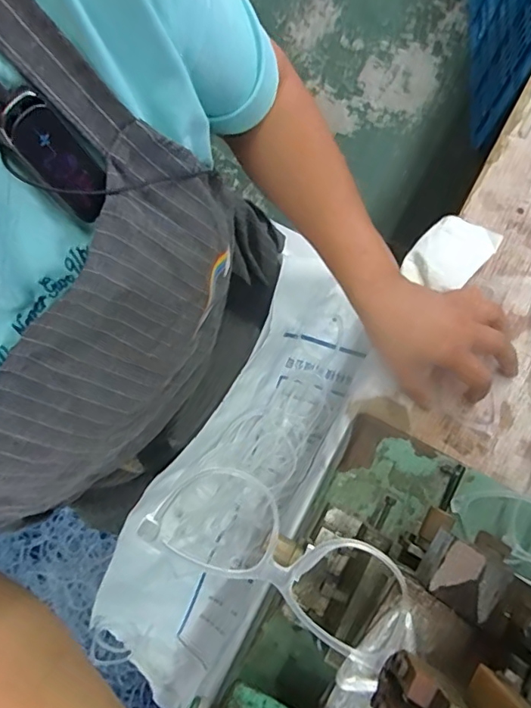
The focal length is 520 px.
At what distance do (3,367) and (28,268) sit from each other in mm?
52

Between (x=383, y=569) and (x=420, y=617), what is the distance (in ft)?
0.196

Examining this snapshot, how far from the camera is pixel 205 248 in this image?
321 mm

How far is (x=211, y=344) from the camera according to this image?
431 millimetres

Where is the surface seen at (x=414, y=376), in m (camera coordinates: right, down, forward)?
(0.125, 0.019, 0.432)

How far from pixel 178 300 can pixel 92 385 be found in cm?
6.8

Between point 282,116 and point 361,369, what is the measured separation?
8.75 inches

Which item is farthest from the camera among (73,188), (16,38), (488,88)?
(488,88)

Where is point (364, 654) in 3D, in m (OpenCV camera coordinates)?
(0.048, 0.145, 0.254)

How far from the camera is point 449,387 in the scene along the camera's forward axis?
46.1cm

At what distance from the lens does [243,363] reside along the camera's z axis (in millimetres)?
550

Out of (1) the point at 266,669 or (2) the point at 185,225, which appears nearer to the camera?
(2) the point at 185,225

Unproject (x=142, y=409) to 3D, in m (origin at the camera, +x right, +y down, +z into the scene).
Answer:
(-0.079, 0.035, 0.336)

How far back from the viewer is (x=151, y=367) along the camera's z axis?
32.1cm

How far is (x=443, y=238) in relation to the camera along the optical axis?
0.490 metres

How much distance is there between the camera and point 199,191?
0.304m

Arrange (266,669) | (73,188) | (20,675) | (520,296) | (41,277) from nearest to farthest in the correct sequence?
(73,188) → (41,277) → (20,675) → (266,669) → (520,296)

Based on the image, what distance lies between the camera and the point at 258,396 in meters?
0.589

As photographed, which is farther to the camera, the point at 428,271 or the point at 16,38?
the point at 428,271

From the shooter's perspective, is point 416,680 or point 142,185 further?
point 142,185

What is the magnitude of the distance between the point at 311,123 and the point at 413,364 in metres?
0.207

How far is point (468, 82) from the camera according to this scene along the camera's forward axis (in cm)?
132.1

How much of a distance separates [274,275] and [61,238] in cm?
34.0
